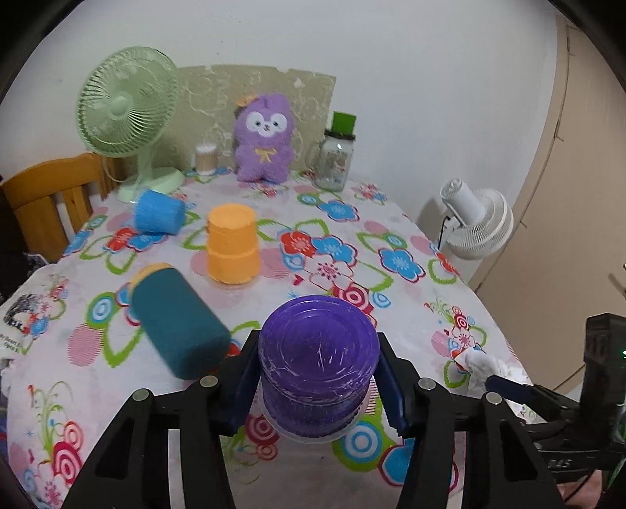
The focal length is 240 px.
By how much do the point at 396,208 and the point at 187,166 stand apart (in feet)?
1.82

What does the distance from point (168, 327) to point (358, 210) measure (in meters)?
0.43

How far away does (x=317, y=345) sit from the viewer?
9.6 centimetres

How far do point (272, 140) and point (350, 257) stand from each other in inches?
12.85

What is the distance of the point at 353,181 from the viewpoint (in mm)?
637

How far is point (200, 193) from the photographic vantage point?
44.5cm

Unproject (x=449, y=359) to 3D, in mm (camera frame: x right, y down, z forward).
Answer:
(165, 106, 244)

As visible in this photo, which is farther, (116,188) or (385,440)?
(116,188)

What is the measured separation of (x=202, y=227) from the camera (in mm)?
357

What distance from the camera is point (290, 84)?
46.0cm

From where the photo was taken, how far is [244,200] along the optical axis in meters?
0.45

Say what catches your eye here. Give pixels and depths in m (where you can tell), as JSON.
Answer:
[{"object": "purple cup", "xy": [318, 360], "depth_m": 0.091}, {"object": "flowered tablecloth", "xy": [391, 282], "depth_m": 0.332}, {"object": "orange cup", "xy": [233, 245], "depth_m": 0.241}, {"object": "teal cup", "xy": [176, 317], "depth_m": 0.172}, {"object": "blue cup", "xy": [159, 213], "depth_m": 0.295}, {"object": "green fan", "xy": [125, 106]}]

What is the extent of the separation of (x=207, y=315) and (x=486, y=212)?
2.749ft

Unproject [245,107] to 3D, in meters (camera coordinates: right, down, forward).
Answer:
(-0.159, -0.382, 0.446)

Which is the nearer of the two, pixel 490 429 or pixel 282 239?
pixel 490 429

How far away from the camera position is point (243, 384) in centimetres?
7.8

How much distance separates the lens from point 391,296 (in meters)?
0.31

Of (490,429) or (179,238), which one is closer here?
(490,429)
